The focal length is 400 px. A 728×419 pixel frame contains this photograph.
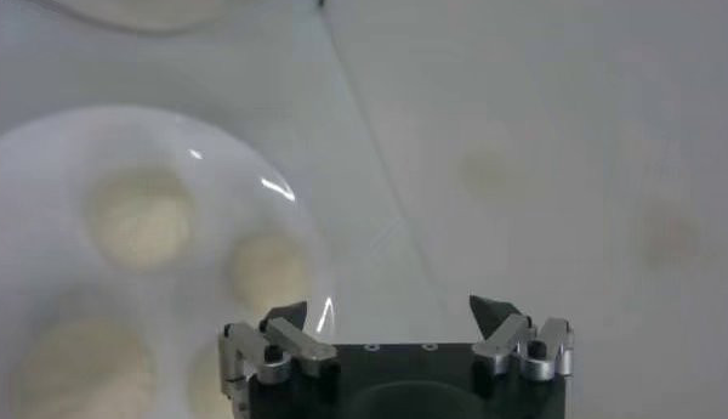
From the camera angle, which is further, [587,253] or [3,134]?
[587,253]

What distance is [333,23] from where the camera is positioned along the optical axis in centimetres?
65.0

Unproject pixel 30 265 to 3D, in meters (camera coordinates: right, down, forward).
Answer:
(-0.226, 0.038, 0.273)

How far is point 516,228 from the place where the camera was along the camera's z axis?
0.545 meters

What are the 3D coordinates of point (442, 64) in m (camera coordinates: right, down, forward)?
(0.112, -0.206, 0.570)

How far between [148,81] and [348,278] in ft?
1.006

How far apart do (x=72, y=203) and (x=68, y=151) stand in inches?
1.58

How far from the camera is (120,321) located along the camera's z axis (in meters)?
0.300

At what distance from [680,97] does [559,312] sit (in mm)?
293

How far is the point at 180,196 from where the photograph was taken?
0.371m

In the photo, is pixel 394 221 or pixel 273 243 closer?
pixel 273 243

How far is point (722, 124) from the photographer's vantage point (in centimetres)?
41.6

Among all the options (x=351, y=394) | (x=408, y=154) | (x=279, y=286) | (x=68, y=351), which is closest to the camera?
(x=351, y=394)

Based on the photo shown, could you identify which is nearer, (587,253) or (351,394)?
(351,394)

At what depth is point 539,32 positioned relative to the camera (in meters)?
0.501

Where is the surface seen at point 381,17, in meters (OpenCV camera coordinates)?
(0.027, -0.289, 0.605)

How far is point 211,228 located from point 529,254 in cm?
40.5

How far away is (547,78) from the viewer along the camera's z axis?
1.646 feet

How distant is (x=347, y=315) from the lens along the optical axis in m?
0.474

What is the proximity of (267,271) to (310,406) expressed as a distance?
29.2 cm

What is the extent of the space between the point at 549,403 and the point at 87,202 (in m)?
0.337

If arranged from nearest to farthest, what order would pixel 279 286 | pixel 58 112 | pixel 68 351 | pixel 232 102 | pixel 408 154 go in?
pixel 68 351 → pixel 58 112 → pixel 279 286 → pixel 232 102 → pixel 408 154

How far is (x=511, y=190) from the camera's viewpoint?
0.541m
